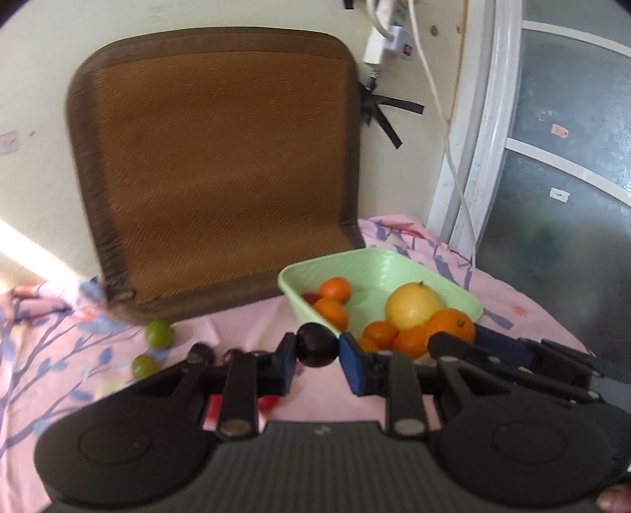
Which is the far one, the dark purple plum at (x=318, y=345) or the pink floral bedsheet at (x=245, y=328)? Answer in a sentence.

Comparing how far the dark purple plum at (x=318, y=345) and the pink floral bedsheet at (x=245, y=328) are from the camera, the farther is the pink floral bedsheet.

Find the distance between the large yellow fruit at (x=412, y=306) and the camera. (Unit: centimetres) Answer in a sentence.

Relative to the camera, the large yellow fruit at (x=412, y=306) sits at a depth of 27.7 cm.

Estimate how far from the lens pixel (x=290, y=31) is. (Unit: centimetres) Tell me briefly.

Looking through the camera, pixel (x=290, y=31) is about 27.9 cm away.

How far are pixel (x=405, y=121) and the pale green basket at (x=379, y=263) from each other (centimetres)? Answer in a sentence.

Measured point to point, pixel (x=405, y=121) and the pale green basket at (x=379, y=263) are 28.5 cm apart.

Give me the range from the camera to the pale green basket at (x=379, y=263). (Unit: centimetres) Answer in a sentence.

From the viewpoint of this photo, the pale green basket at (x=379, y=263) is 38.5 cm away.

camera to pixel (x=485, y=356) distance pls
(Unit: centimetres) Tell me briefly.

The distance from the camera to pixel (x=485, y=356) is 14.0 cm.

